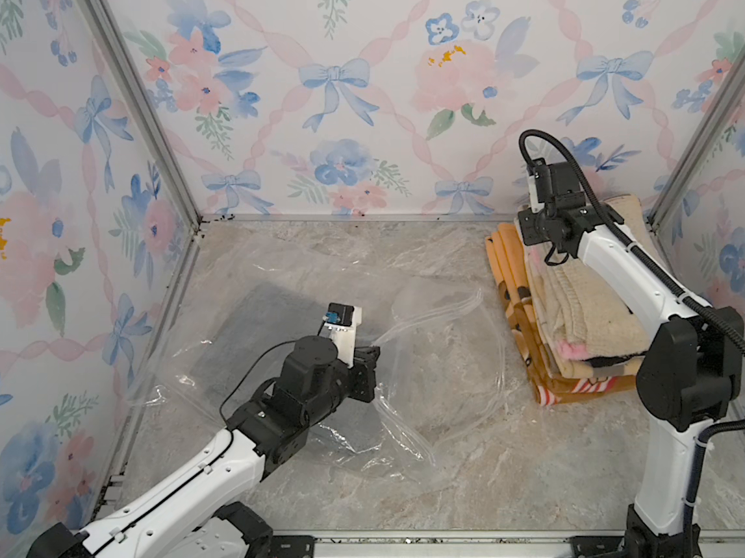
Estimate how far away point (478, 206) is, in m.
1.257
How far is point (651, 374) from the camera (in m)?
0.562
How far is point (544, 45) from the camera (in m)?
0.943
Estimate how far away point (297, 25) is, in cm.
91.2
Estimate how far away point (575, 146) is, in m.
1.114
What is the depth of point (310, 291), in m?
1.096
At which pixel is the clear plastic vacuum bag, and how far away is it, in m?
(443, 355), 0.995 m
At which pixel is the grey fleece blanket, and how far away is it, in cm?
(250, 322), 98.9 cm
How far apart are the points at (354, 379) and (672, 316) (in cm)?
42.4
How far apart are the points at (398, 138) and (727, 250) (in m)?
0.744
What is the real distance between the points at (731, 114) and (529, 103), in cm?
41.4
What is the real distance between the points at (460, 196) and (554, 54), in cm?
39.9
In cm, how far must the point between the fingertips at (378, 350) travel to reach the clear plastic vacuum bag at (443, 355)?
22.5
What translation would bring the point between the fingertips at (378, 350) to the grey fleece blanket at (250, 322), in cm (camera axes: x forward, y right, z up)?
17.6, -26.8, 2.8
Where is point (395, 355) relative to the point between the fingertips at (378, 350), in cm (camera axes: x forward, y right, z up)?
5.9, 2.9, -1.8
